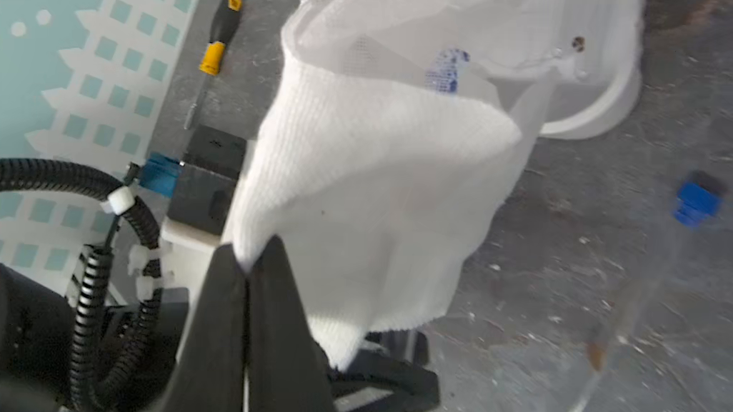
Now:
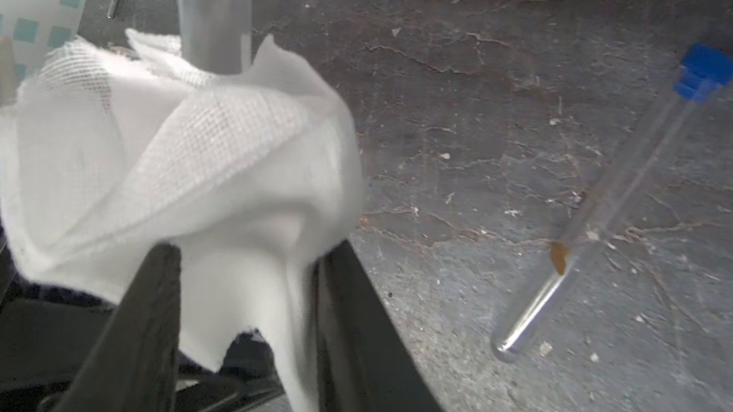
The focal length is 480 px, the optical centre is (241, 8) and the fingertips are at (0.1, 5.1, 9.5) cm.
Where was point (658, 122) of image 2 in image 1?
[665, 244]
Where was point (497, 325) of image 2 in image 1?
out of view
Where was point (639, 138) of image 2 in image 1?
[651, 256]
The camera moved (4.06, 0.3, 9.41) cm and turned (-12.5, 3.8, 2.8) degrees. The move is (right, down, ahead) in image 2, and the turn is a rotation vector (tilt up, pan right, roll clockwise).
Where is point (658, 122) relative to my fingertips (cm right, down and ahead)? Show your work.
Match in image 1: (665, 244)
Lens distortion: small
Without the rotation = (665, 244) rotated by (12.5, -3.8, -2.8) degrees = (592, 99)
Parallax in x = 592 - 658 = -66 px
Pixels from centre = 592 - 241 = 351 px
Depth = (focal length * move right - pixels from centre * move ahead) / parallax = (480 * 4.06 - 351 * 9.41) / (-66) = (1948.8 - 3302.91) / (-66) = -1354.11 / (-66) = 20.5 cm
Right of the camera ≈ 17.9 cm
Down from the camera ≈ 4.6 cm
From the fingertips = (right, down, depth) - fingertips = (17.9, 4.6, 20.5) - (0.1, 5.1, 9.5) = (17.8, -0.5, 11.0) cm
If I closed now, would that point be between the fingertips? no
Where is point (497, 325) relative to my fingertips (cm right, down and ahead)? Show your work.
Match in image 1: out of view, so can't triangulate
Depth by eye ≈ 24.0 cm
Right of the camera ≈ 12.8 cm
Down from the camera ≈ 14.8 cm
From the fingertips = (right, down, depth) - fingertips = (12.8, 14.8, 24.0) - (0.1, 5.1, 9.5) = (12.7, 9.7, 14.5) cm
If I closed now, would that point be between the fingertips? no
